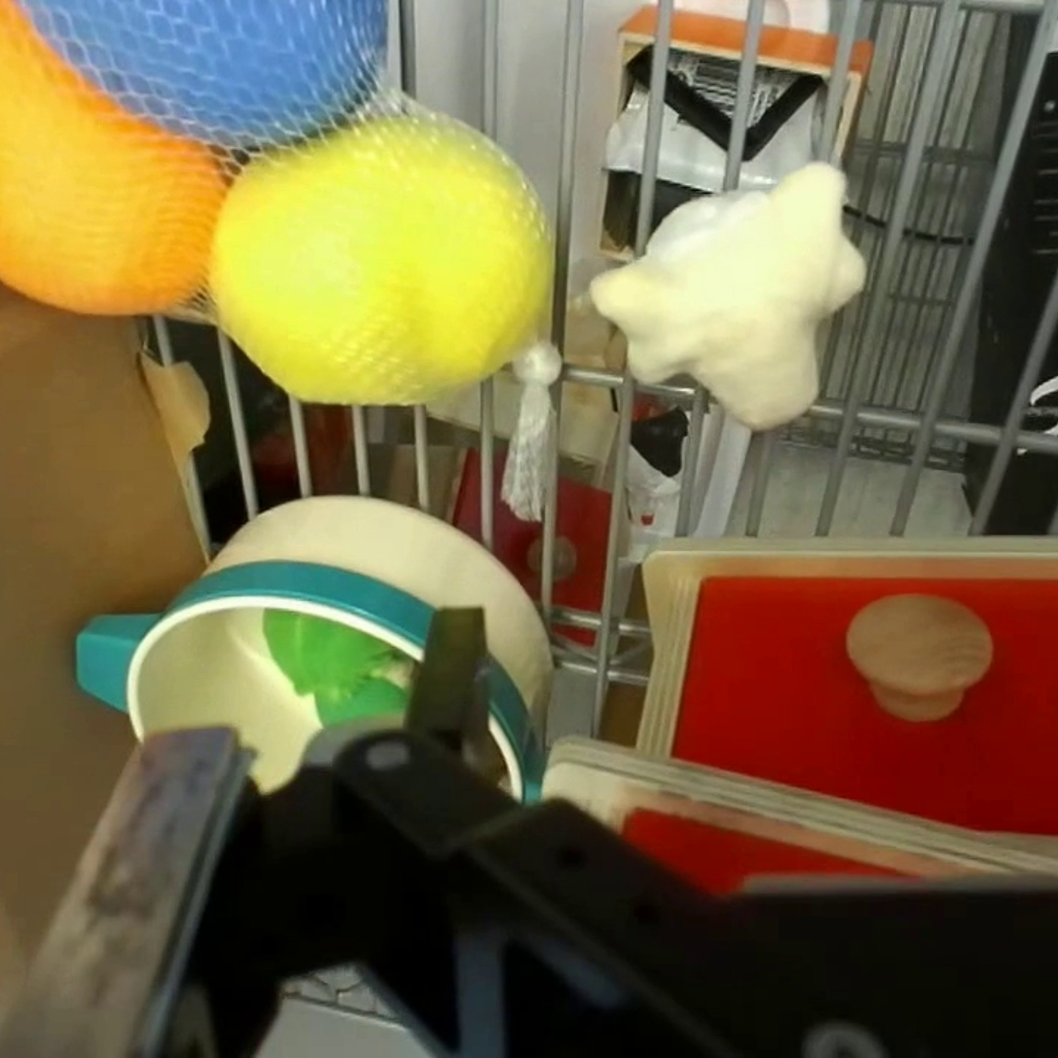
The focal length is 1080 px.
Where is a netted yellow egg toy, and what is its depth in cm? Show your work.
Pixel: (385, 265)
Edge pixels: (220, 326), (538, 205)
Apparent size = sqrt((538 - 220)^2 + (326 - 205)^2) = 340 px
Real size ≈ 7.9 cm
Distance from the camera = focal length * real size / apparent size = 1080 * 7.9 / 340 = 25.1 cm
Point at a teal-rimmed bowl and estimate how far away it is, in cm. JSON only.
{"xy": [225, 679], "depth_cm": 36.5}
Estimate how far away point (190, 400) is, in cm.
33.6
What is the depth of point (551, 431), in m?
0.289
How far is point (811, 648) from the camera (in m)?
0.288
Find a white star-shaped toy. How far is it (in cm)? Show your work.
Pixel: (731, 296)
Edge pixels: (627, 348), (866, 271)
Apparent size = sqrt((866 - 627)^2 + (348 - 271)^2) = 251 px
Real size ≈ 5.8 cm
Distance from the camera = focal length * real size / apparent size = 1080 * 5.8 / 251 = 25.0 cm
